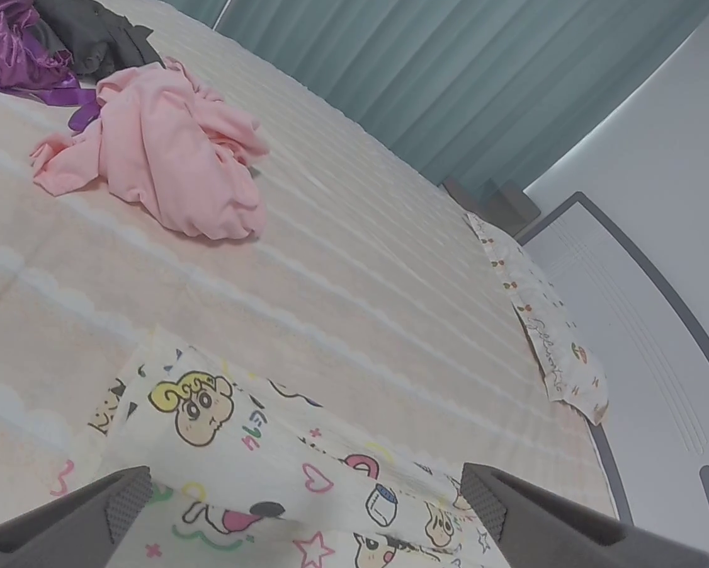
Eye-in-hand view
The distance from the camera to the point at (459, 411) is 37.5 centimeters.
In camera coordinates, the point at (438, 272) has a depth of 63.6 centimeters.
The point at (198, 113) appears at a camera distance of 27.1 centimeters.
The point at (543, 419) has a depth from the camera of 56.6 centimeters.
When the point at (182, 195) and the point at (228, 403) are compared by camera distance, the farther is the point at (182, 195).
